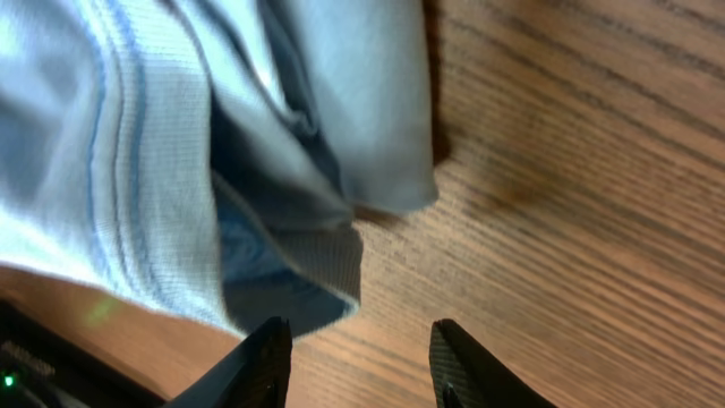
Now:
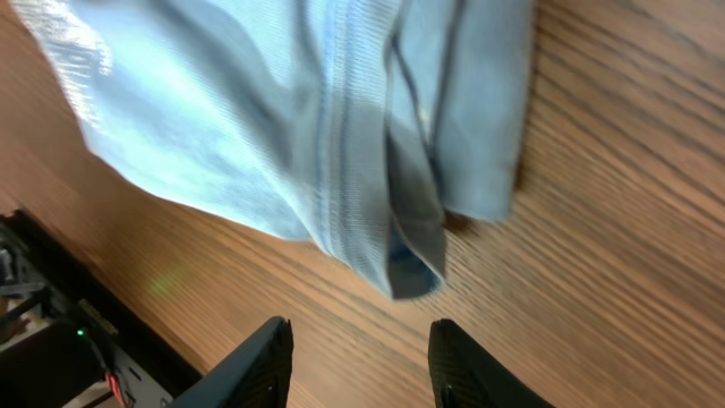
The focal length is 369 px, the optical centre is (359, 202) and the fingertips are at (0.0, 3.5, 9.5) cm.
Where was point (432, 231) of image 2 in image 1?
[335, 234]
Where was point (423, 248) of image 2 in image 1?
[317, 262]
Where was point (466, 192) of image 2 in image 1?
[366, 176]
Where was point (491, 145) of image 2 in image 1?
[384, 104]
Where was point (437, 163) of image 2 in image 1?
[322, 140]
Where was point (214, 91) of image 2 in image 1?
out of view
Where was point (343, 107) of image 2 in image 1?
[137, 82]
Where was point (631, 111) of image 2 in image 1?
[588, 22]
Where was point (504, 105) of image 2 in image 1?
[386, 40]
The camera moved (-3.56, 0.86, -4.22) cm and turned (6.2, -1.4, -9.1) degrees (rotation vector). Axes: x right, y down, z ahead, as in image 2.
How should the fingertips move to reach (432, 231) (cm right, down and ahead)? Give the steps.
Same point in image 1: (335, 234)
Lens distortion: small
Without the rotation = (335, 234) rotated by (-6.2, 1.4, 9.1) degrees = (336, 271)
Disparity in x = 336 - 432 = -96 px
Pixels from centre = 336 - 359 = -23 px
Depth = (focal length * move right - pixels from centre * move ahead) / disparity = (369 * (-3.56) - (-23) * (-4.22)) / (-96) = (-1313.64 - 97.06) / (-96) = -1410.7 / (-96) = 14.7 cm
Right of the camera = (x - centre x) * depth / focal length = (432 - 359) * 14.7 / 369 = 2.9 cm
Down from the camera = (y - centre y) * depth / focal length = (231 - 202) * 14.7 / 369 = 1.2 cm
Offset = (right, down, depth) - fingertips = (2.9, 1.2, 14.7) - (0.0, 3.5, 9.5) = (2.9, -2.3, 5.2) cm
Would closing now pinch that exact spot? no
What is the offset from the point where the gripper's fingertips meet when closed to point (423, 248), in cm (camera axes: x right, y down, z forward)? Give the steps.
Same point in image 1: (317, 262)
Lens distortion: small
Without the rotation = (317, 262) rotated by (-6.2, 1.4, 9.1) degrees = (313, 297)
Disparity in x = 313 - 423 = -110 px
Pixels from centre = 313 - 359 = -46 px
Depth = (focal length * move right - pixels from centre * move ahead) / disparity = (369 * (-3.56) - (-46) * (-4.22)) / (-110) = (-1313.64 - 194.12) / (-110) = -1507.76 / (-110) = 13.7 cm
Right of the camera = (x - centre x) * depth / focal length = (423 - 359) * 13.7 / 369 = 2.4 cm
Down from the camera = (y - centre y) * depth / focal length = (248 - 202) * 13.7 / 369 = 1.7 cm
Offset = (right, down, depth) - fingertips = (2.4, 1.7, 13.7) - (0.0, 3.5, 9.5) = (2.4, -1.8, 4.2) cm
Would closing now pinch that exact spot? no
